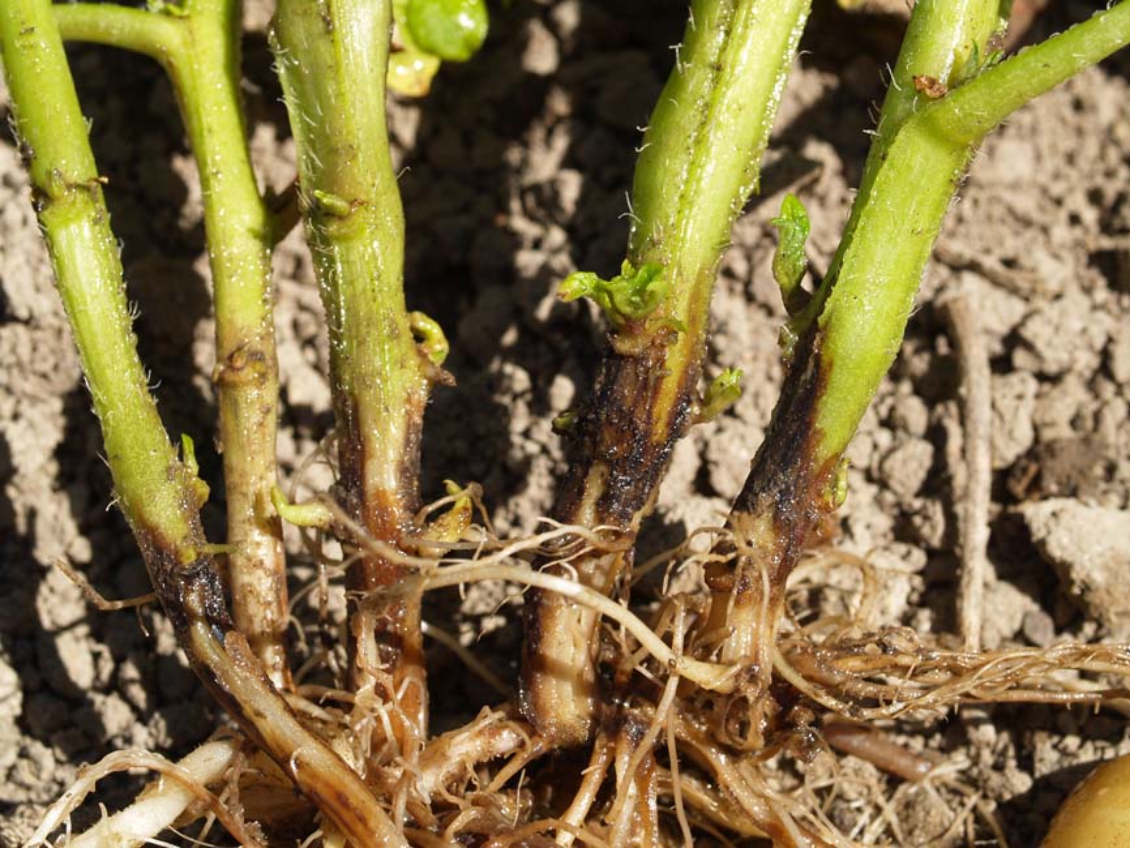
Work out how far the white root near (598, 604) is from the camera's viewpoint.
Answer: 9.0 inches
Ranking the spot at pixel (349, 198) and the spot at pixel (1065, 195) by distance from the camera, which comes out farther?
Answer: the spot at pixel (1065, 195)
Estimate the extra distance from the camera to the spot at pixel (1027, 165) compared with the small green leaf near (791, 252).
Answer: 2.7 inches
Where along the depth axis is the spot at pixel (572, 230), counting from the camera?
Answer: 11.4 inches
